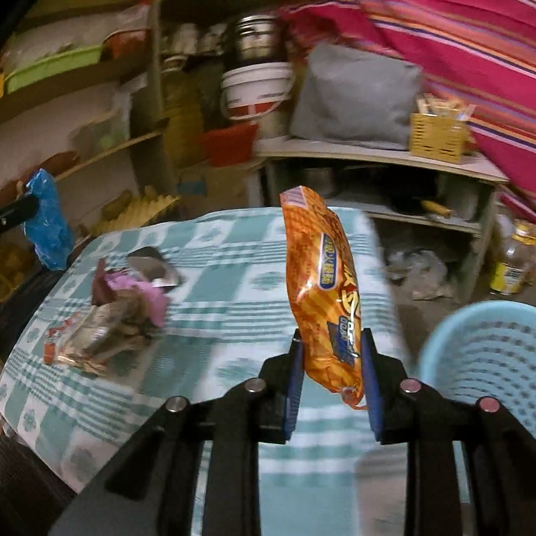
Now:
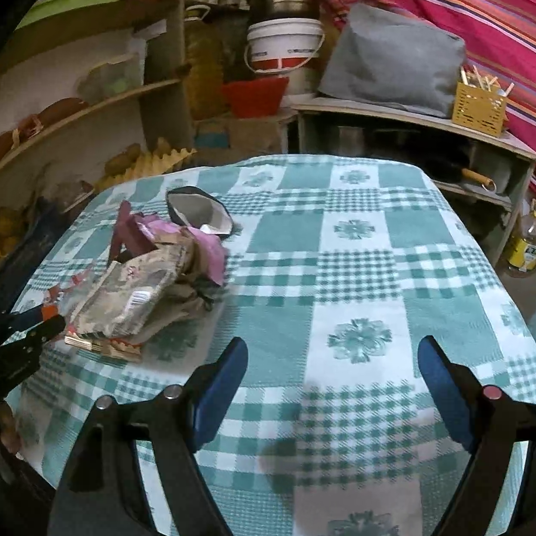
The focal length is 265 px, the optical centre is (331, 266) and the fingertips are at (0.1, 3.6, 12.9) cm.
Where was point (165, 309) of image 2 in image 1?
[118, 342]
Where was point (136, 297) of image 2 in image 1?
[98, 333]
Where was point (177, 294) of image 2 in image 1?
[126, 332]
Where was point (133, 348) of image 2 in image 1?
[101, 366]
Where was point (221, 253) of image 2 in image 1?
[163, 302]
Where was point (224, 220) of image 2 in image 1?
[171, 275]
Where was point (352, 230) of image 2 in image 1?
[266, 281]
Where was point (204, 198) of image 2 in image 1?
[154, 260]
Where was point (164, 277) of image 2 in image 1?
[114, 321]
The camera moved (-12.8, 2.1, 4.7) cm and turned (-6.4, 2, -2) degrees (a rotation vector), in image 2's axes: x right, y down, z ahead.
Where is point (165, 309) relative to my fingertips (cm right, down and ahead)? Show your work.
In image 1: (118, 342)
Lens distortion: too large to triangulate
Depth by eye ≈ 17.4 cm
Right of the camera ≈ -12.9 cm
Down from the camera ≈ 3.4 cm
From the fingertips = (right, down, depth) − fingertips = (-12.9, 3.4, 17.4) − (0.1, 3.6, 12.9) = (-13.0, -0.2, 4.5) cm
Between the fingers? no
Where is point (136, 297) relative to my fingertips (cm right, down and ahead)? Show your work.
In image 1: (98, 333)
Lens distortion: too large to triangulate
Depth by eye ≈ 14.8 cm
Right of the camera ≈ -13.7 cm
Down from the camera ≈ 2.2 cm
From the fingertips = (right, down, depth) − fingertips = (-13.7, 2.2, 14.8) − (0.1, 3.6, 12.9) = (-13.8, -1.4, 1.9) cm
Between the fingers? no
